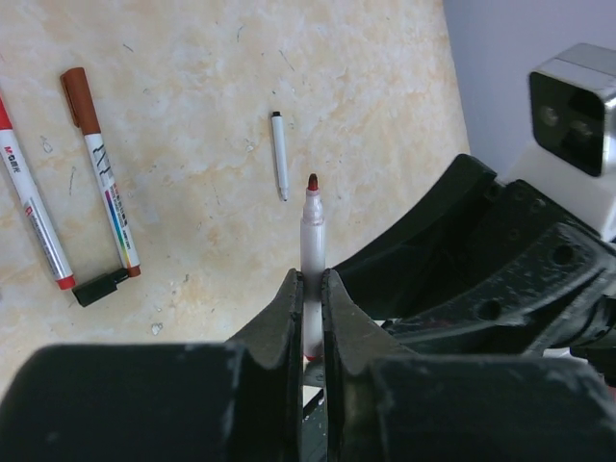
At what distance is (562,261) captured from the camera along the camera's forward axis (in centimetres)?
13.8

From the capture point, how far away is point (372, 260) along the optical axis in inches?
7.20

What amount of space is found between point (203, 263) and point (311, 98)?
8.06 inches

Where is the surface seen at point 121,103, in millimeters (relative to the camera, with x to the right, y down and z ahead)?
(-135, -91, 264)

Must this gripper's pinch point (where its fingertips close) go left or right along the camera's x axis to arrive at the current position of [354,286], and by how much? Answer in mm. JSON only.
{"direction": "right", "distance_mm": 20}

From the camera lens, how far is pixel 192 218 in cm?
30.2

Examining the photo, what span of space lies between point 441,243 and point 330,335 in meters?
0.120

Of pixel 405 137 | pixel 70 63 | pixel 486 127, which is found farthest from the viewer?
pixel 486 127

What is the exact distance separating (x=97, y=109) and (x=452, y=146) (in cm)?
52.7

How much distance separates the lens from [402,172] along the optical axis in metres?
0.514

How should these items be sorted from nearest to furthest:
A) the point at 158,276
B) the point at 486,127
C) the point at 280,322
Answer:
the point at 280,322 < the point at 158,276 < the point at 486,127

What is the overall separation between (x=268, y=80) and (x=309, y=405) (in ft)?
1.087

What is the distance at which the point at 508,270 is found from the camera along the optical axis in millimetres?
147

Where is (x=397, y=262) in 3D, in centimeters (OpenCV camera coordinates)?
(4.2, 1.5, 18.7)

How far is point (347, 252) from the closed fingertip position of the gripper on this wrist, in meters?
0.289

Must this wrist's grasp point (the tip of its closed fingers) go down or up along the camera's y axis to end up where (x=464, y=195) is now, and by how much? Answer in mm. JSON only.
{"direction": "up", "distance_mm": 36}

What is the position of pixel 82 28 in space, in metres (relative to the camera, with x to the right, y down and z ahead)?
(-0.153, -0.135, 0.246)

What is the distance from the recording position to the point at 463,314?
0.147 metres

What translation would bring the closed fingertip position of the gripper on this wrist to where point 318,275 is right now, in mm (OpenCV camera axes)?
(1, -3, -11)

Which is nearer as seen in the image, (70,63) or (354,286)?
(354,286)

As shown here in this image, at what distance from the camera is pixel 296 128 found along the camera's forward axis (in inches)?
14.92

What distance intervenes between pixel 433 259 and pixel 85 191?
225mm

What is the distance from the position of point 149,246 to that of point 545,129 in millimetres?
259

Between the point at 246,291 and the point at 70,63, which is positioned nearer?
the point at 70,63

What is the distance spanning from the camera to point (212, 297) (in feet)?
1.035

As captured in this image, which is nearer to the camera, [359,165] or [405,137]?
[359,165]

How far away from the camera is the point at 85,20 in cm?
24.7
